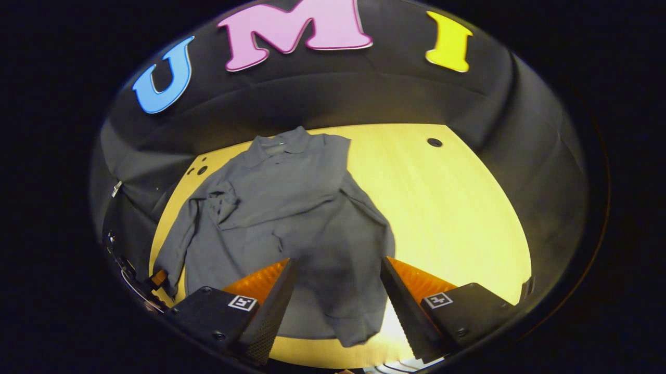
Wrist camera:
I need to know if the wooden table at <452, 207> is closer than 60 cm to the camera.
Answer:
Yes
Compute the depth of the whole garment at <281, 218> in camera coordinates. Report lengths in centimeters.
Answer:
Estimated at 30.9 cm.
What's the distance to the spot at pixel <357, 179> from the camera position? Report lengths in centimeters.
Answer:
Around 37.9 cm.
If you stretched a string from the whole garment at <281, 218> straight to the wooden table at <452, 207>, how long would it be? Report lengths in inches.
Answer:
roughly 14.0 in
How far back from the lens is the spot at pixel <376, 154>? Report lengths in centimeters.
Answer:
Depth: 43.6 cm.
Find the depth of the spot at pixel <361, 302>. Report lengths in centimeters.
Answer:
I'd estimate 19.0 cm.
